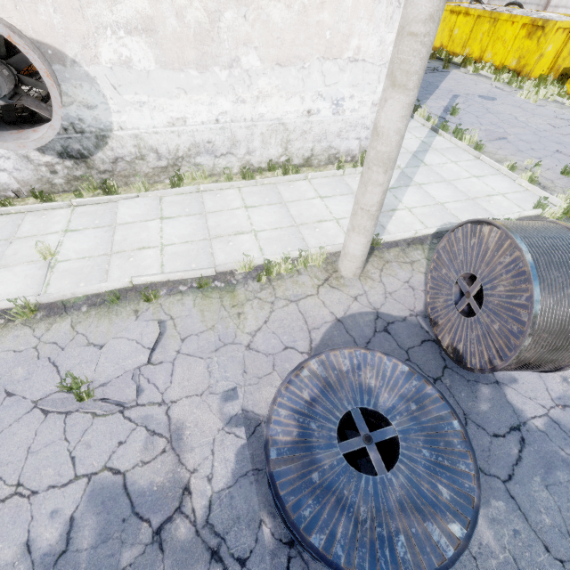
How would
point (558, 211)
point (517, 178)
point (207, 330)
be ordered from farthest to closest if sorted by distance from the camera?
1. point (517, 178)
2. point (558, 211)
3. point (207, 330)

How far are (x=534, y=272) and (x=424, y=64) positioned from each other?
99.9 inches

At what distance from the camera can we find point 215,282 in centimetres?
539

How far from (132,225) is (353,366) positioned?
5.75 metres

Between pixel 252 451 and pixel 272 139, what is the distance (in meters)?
7.37

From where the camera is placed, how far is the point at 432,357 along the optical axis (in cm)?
448

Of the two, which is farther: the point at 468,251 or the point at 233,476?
the point at 468,251

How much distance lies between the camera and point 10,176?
668 centimetres

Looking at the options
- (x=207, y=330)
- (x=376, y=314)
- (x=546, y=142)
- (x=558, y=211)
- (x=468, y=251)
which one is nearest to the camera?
(x=468, y=251)

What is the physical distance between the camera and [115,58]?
18.8ft

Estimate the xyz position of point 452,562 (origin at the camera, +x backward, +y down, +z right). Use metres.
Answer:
(-2.28, 2.22, 1.34)

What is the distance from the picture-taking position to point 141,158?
719 centimetres

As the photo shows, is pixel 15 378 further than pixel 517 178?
No

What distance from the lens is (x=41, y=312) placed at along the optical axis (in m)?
4.82

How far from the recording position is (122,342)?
4.43 meters

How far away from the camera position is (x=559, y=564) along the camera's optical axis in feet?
9.66

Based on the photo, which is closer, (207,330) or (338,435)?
(338,435)

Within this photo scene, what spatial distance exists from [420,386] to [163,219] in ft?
20.3

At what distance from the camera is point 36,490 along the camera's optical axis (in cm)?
321

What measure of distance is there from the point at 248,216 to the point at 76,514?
5.75 m

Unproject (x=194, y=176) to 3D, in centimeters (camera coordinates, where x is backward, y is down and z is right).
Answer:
(-784, -298, -249)

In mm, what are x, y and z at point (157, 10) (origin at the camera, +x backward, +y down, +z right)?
(-5418, -5223, -2430)

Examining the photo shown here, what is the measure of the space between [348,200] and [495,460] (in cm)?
595
